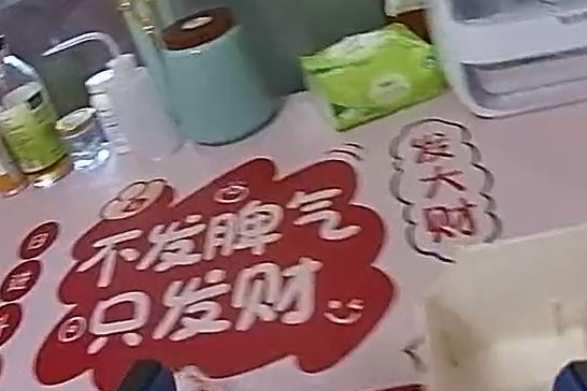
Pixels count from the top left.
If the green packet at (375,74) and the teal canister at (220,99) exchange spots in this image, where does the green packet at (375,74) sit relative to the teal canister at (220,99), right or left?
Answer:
left
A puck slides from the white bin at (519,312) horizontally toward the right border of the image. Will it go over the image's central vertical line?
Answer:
no
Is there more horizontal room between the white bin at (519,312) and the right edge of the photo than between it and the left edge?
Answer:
no
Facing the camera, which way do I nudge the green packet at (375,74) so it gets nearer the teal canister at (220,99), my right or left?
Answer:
right
